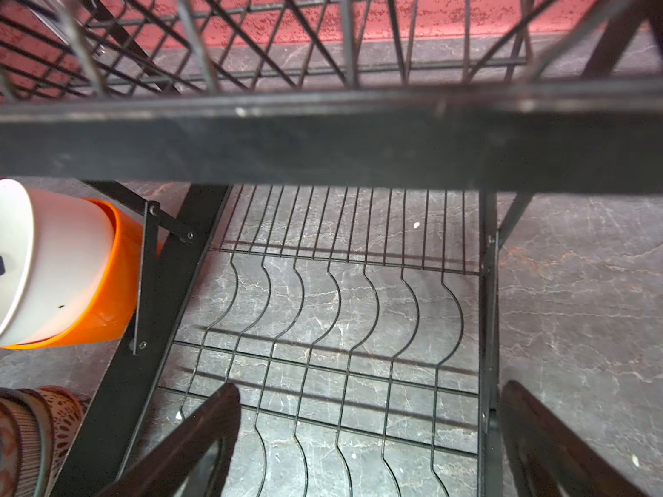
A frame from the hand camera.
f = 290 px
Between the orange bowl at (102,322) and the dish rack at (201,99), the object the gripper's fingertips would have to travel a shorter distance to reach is the dish rack.
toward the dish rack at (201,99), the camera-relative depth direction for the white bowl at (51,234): closer
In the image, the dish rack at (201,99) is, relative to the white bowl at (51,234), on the right.
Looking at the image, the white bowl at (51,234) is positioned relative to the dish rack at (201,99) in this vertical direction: down.
